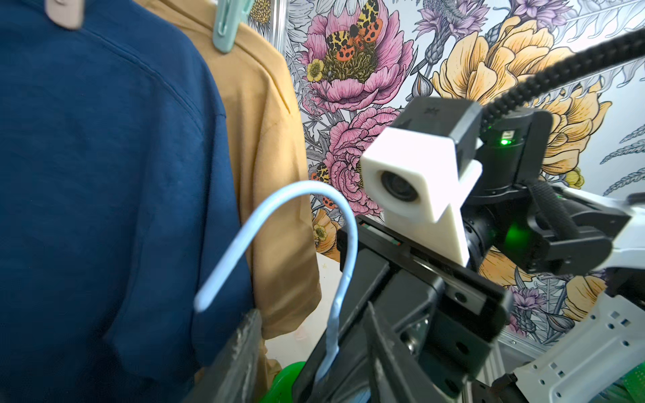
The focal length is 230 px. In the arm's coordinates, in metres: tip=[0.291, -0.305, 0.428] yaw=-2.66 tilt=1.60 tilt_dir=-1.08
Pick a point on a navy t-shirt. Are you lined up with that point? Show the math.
Navy t-shirt: pixel (119, 221)
Going straight down, the gripper lands at: (304, 372)
Gap right in the picture ≈ -0.152 m
Gap up in the picture ≈ 0.087 m
Picture right, in the arm's axes = (cos(yaw), sin(yaw)) = (cos(-2.66), sin(-2.66)) = (-0.886, -0.463)
Picture up, in the arm's axes = (-sin(yaw), cos(yaw)) = (0.463, -0.886)
Move = gap right × picture right + gap up × picture up = -0.152 × (-0.886, -0.463) + 0.087 × (0.463, -0.886) = (0.175, -0.007) m
Goal = tip + move = (0.291, -0.305) + (0.175, -0.007) = (0.466, -0.312) m
Length of the move = √(0.175² + (-0.007)²) = 0.175 m
Lined up (within 0.02 m)? 0.175 ≥ 0.02, so no
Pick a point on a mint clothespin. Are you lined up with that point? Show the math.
Mint clothespin: pixel (231, 17)
Going straight down, the gripper lands at: (304, 372)
Gap right in the picture ≈ -0.076 m
Gap up in the picture ≈ 0.116 m
Picture right, in the arm's axes = (cos(yaw), sin(yaw)) = (cos(-2.66), sin(-2.66)) = (-0.886, -0.463)
Picture up, in the arm's axes = (-sin(yaw), cos(yaw)) = (0.463, -0.886)
Move = gap right × picture right + gap up × picture up = -0.076 × (-0.886, -0.463) + 0.116 × (0.463, -0.886) = (0.121, -0.068) m
Goal = tip + move = (0.291, -0.305) + (0.121, -0.068) = (0.412, -0.373) m
Length of the move = √(0.121² + (-0.068)²) = 0.139 m
Lined up (within 0.02 m)? 0.139 ≥ 0.02, so no
